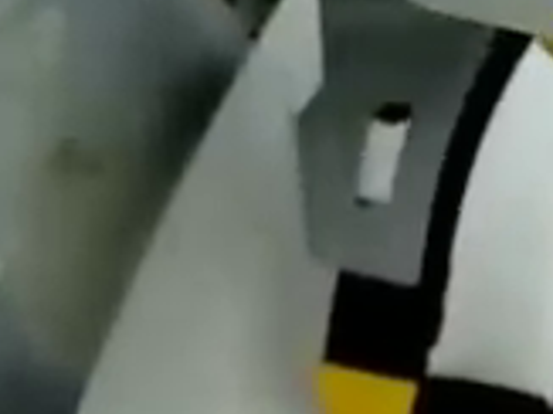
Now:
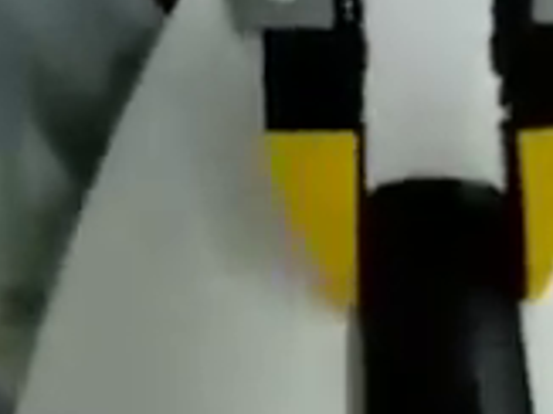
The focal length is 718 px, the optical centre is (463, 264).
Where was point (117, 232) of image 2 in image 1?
[159, 342]
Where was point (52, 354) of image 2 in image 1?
out of view
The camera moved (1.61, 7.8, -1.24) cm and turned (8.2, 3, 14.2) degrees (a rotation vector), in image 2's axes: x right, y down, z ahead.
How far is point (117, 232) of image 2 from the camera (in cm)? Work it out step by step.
Match in image 1: (159, 342)
Lens distortion: too large to triangulate
Depth: about 18.9 cm
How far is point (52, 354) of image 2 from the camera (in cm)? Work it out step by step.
Match in image 1: out of view, so can't triangulate
Depth: about 16.5 cm
